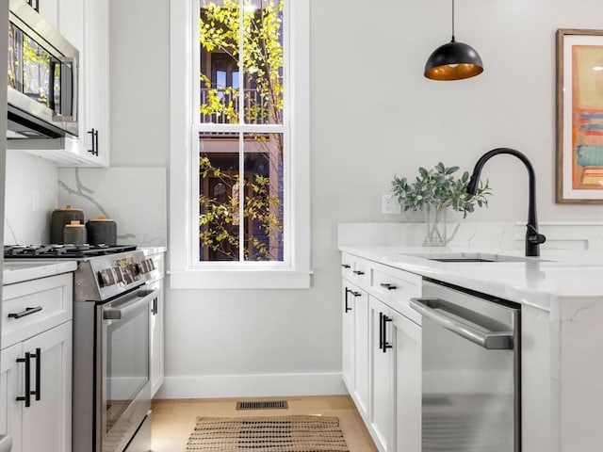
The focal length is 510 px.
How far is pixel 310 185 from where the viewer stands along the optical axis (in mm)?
3062

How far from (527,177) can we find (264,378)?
2.00 meters

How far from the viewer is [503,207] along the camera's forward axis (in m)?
3.12

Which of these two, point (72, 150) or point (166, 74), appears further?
point (166, 74)

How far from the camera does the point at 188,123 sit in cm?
307

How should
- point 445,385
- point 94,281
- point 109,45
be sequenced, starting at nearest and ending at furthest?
point 445,385 → point 94,281 → point 109,45

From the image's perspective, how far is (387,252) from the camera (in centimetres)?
226

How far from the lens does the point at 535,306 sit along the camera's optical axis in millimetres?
819

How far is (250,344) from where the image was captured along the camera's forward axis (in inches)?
119

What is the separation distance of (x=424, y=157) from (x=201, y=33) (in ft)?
5.12

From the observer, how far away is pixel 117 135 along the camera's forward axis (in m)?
2.98

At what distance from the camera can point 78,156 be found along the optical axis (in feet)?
8.22

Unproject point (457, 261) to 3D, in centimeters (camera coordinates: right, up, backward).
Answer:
(65, -15, -214)

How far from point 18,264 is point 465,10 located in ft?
9.23

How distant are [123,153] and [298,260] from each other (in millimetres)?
1195

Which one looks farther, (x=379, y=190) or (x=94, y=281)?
(x=379, y=190)

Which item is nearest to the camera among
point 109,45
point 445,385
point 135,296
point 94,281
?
point 445,385

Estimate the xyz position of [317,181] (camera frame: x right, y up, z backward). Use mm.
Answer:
(93, 269, -3072)

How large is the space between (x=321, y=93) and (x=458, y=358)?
2.21 m

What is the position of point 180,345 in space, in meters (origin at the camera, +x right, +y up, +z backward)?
(-0.71, -0.70, -3.00)

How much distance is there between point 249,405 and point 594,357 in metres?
2.43

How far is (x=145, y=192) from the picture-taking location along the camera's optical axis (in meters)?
2.98

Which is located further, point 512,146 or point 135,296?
point 512,146
